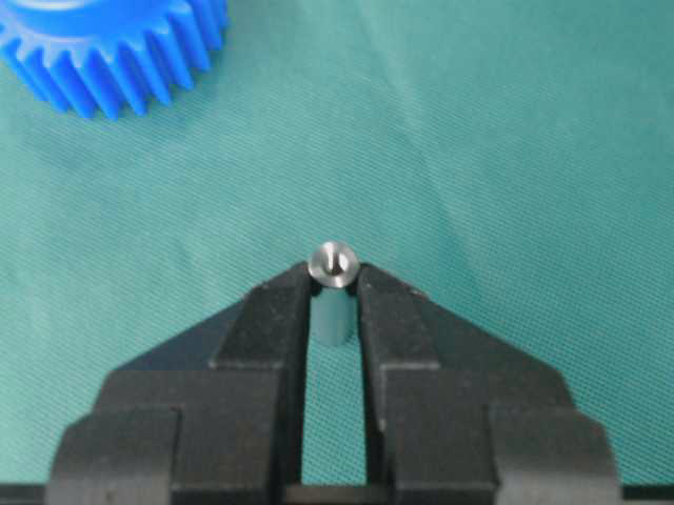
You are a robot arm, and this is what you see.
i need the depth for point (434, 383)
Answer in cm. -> 9.3 centimetres
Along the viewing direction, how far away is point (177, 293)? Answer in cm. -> 21.0 centimetres
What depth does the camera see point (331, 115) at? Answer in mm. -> 230 millimetres
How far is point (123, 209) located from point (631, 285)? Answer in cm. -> 15.9 centimetres
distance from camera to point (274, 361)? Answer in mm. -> 100 millimetres
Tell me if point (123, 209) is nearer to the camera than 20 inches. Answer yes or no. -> yes
